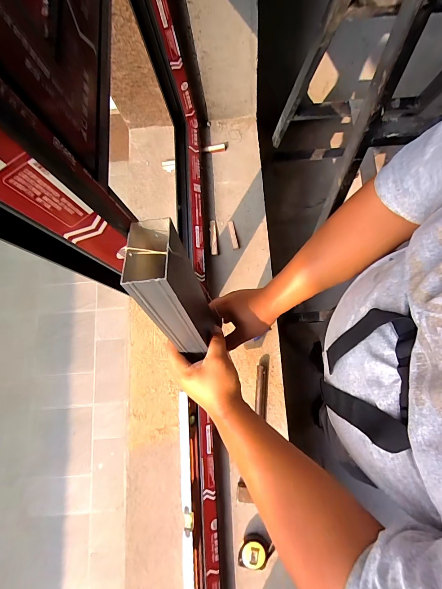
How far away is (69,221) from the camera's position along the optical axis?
0.810 ft

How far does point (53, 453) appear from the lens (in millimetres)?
2000

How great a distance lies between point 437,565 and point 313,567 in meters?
0.12

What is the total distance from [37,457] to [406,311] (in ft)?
7.83

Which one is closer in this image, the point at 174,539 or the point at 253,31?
the point at 253,31

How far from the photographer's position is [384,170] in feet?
1.23

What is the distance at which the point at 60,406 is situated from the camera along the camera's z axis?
2027 millimetres

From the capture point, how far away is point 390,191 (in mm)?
367

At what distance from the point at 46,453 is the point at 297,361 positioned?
1.73m

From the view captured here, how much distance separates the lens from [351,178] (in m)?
0.51

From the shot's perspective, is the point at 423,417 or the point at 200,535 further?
the point at 200,535

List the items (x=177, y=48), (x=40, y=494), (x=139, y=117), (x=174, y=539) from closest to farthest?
1. (x=177, y=48)
2. (x=174, y=539)
3. (x=139, y=117)
4. (x=40, y=494)

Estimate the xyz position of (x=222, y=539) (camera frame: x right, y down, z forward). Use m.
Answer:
(0.007, 0.659, 0.822)

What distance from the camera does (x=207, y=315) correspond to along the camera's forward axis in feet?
1.80

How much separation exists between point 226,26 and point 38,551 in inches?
106.56

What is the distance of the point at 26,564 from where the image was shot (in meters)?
1.88

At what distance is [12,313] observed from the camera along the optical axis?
194.7cm

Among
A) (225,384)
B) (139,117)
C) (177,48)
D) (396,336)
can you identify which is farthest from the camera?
(139,117)

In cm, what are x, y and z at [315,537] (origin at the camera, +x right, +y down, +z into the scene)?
(9.1, 23.2, 28.6)

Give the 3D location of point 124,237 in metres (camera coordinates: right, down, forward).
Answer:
(-0.098, -0.059, 0.312)

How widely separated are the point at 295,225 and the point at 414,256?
1.48 m

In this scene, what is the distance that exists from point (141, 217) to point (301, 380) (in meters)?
1.00
